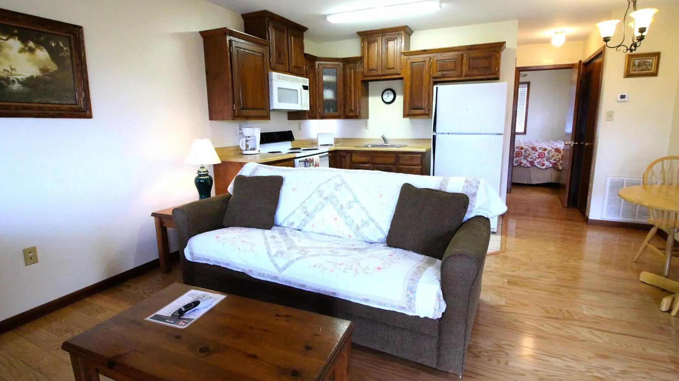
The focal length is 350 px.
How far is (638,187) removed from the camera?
8.68 feet

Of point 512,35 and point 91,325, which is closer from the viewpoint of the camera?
point 91,325

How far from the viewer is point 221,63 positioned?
328cm

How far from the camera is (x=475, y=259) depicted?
1.50m

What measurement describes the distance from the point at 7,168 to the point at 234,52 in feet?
6.37

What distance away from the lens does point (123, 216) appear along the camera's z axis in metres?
2.74

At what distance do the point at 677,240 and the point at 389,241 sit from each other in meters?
3.26

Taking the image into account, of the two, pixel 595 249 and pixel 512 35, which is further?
pixel 512 35

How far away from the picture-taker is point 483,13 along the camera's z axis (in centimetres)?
386

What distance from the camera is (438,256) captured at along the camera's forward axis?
191 centimetres

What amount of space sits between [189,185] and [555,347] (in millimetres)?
3066

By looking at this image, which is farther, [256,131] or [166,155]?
[256,131]

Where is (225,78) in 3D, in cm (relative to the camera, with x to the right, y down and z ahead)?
(-108, -105, 329)

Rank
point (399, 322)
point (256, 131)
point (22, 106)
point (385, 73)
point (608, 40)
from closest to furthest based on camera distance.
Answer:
1. point (399, 322)
2. point (22, 106)
3. point (608, 40)
4. point (256, 131)
5. point (385, 73)

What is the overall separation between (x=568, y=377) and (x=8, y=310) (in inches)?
123

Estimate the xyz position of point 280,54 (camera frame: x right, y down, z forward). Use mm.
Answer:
(-675, -1561, 3999)

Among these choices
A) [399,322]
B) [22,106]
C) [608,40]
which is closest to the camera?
[399,322]

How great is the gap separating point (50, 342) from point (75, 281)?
534 mm

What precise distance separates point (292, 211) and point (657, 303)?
251 centimetres

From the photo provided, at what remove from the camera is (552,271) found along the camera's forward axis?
2.82 meters

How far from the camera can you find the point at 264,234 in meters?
2.28

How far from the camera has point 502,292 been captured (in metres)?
2.48

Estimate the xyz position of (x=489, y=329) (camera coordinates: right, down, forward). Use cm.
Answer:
(88, 82, 206)
